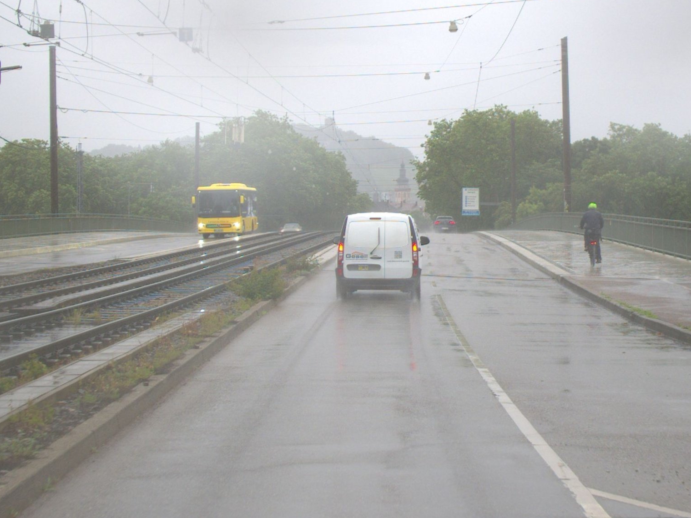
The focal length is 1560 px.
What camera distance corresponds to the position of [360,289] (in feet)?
102

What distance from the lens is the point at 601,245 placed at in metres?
44.3

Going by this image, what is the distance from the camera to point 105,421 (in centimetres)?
1139

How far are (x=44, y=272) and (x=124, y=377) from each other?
26221 mm

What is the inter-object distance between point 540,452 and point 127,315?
49.7ft

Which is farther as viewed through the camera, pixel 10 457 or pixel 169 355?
pixel 169 355

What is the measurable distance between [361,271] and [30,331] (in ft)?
34.4

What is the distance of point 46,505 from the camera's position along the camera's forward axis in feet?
28.0

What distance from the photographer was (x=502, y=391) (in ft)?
47.8

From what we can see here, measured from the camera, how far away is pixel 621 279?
3608cm

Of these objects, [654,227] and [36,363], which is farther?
[654,227]

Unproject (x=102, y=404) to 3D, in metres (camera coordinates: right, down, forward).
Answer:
(-1.89, 1.13, 12.17)

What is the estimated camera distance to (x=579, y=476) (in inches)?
377

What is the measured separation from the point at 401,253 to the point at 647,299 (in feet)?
16.5

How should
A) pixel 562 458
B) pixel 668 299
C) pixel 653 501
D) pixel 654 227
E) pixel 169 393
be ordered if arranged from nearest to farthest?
pixel 653 501, pixel 562 458, pixel 169 393, pixel 668 299, pixel 654 227

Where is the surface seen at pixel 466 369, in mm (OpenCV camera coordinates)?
(1284, 1159, 16454)

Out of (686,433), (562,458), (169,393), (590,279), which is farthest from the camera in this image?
(590,279)

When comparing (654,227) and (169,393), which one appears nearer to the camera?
(169,393)

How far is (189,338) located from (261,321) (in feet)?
17.9

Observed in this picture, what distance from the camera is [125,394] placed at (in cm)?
1267

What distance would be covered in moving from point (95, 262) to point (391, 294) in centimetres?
1702

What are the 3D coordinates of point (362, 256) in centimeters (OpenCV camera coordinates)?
(34, -4, 3105)

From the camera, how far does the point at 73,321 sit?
24139 millimetres
